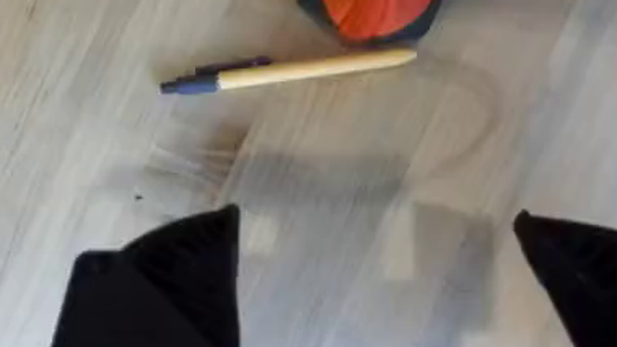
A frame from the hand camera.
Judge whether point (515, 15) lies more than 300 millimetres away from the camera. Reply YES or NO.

YES

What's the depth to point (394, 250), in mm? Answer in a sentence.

The depth is 344 millimetres.

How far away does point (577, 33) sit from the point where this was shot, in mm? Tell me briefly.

Roughly 364 millimetres from the viewpoint.

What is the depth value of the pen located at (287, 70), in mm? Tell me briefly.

Roughly 339 millimetres.

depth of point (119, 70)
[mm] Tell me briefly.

339 millimetres from the camera.

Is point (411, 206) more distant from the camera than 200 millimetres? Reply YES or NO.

YES

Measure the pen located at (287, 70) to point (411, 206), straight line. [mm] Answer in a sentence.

It comes to 104 millimetres.

